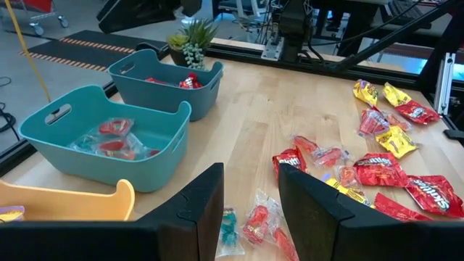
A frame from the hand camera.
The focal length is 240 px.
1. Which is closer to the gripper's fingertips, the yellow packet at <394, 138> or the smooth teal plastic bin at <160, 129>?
the smooth teal plastic bin
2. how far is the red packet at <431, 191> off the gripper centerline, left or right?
right 27.9 cm
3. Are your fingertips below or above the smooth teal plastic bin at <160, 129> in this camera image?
below
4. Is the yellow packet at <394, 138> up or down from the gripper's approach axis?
down
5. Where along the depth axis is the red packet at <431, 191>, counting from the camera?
34.1 cm
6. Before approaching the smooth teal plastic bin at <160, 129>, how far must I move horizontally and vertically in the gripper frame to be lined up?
left 13.7 cm, down 7.7 cm
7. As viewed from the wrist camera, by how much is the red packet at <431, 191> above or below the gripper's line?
down 14.2 cm
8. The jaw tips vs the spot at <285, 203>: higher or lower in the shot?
higher
